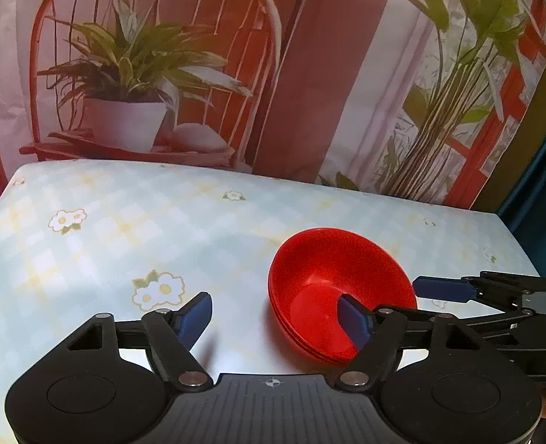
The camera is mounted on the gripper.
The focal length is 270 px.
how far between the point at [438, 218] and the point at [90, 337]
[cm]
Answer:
Straight line: 47.7 cm.
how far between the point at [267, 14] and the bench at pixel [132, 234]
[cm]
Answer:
Straight line: 29.8 cm.
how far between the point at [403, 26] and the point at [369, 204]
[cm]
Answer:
Straight line: 26.8 cm.
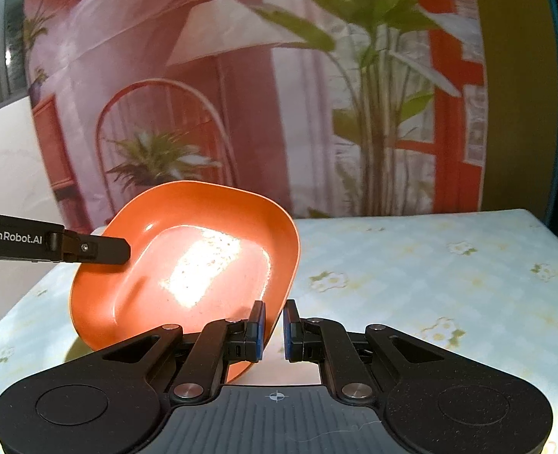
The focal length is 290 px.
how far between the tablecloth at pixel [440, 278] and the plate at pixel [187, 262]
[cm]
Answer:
Straight line: 28.2 cm.
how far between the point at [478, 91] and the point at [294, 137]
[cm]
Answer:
Straight line: 36.5 cm.
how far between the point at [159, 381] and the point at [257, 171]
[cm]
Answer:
Straight line: 53.1 cm.
